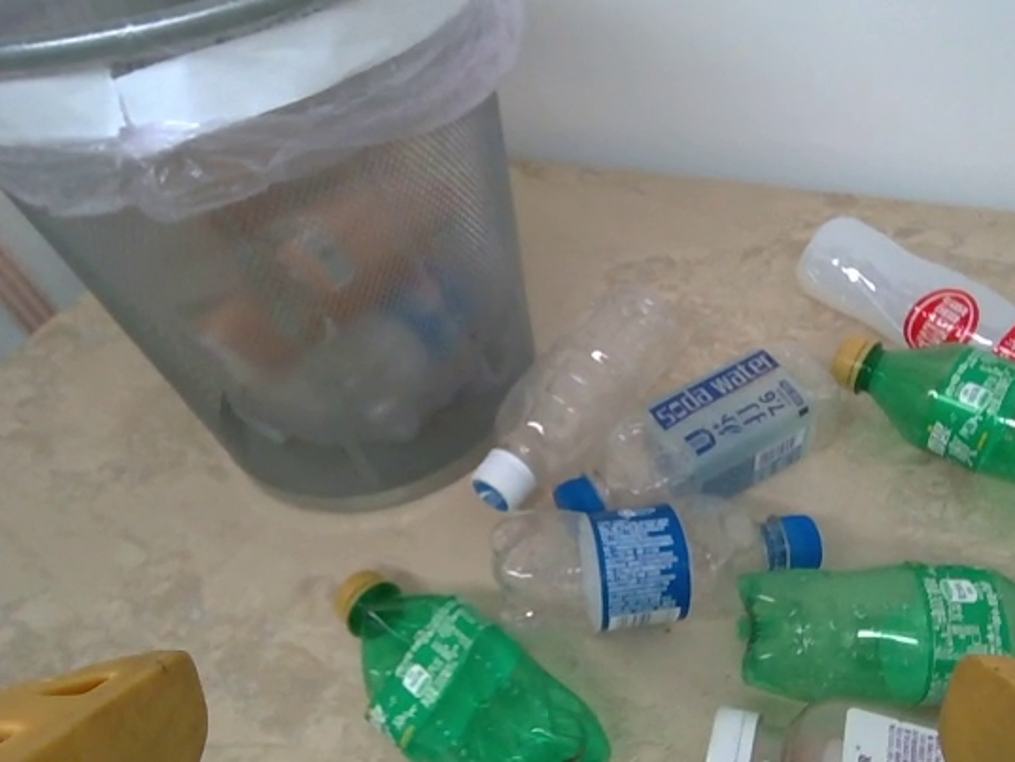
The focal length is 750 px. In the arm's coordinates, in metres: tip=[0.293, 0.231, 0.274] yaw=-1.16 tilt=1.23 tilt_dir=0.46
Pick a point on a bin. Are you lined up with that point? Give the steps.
Bin: pixel (288, 314)
Spot straight below the gripper: below the image
Offset right in the image ≈ -0.142 m
Offset up in the image ≈ 0.220 m
Image right, in the arm's axes = (cos(yaw), sin(yaw)) = (cos(-1.16), sin(-1.16)) = (0.399, -0.917)
Image up, in the arm's axes = (-sin(yaw), cos(yaw)) = (0.917, 0.399)
Move = offset right × image right + offset up × image up = -0.142 × (0.399, -0.917) + 0.220 × (0.917, 0.399) = (0.145, 0.218) m
Target = tip + move = (0.293, 0.231) + (0.145, 0.218) = (0.438, 0.449) m
Distance to move = √(0.145² + 0.218²) = 0.262 m
Lined up (within 0.02 m)? 0.262 ≥ 0.02, so no
